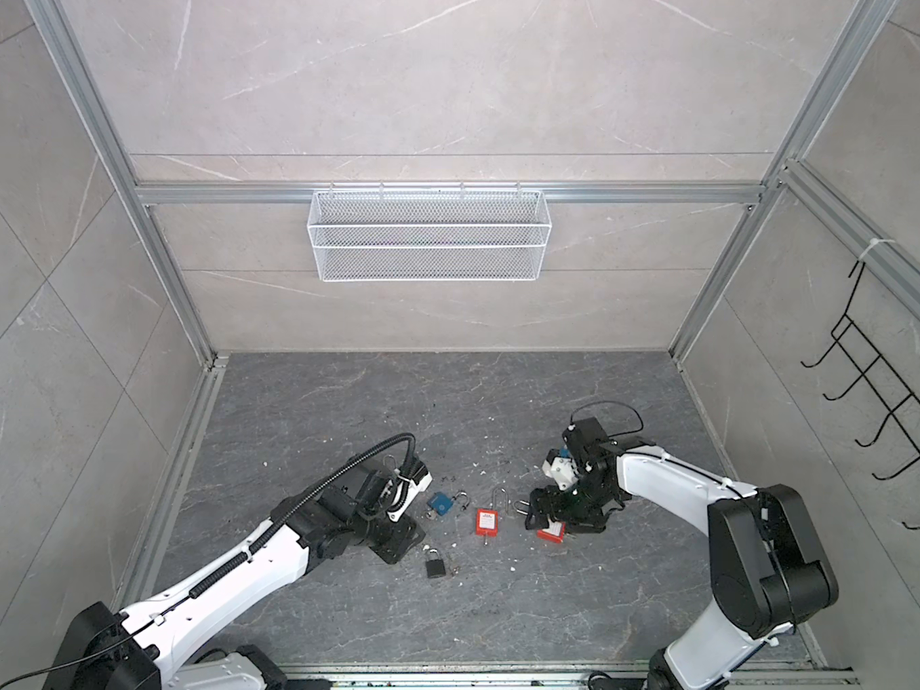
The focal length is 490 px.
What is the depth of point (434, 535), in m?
0.936
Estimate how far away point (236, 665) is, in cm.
62.6
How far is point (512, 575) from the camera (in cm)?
88.2
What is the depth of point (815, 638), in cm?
86.2
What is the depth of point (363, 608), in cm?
84.9
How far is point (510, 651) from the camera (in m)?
0.809
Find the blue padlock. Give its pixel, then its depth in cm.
(441, 502), 97.1 cm
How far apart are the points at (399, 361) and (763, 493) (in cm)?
84.5
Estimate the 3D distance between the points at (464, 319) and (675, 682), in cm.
82.8
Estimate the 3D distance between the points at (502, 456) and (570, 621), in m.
0.338
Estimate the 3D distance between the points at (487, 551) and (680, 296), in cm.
76.1
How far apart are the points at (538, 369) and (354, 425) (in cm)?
46.8
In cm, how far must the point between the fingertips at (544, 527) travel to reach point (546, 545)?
3.4
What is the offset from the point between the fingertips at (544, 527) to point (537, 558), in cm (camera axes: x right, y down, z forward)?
-1.6, 5.3, -1.0
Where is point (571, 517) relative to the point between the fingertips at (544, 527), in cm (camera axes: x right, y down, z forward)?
2.1, -4.2, -9.3
